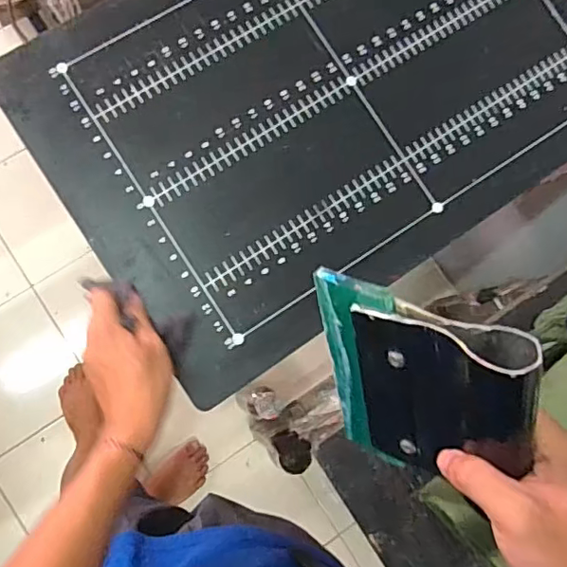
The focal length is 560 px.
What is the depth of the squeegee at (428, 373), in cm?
34.7
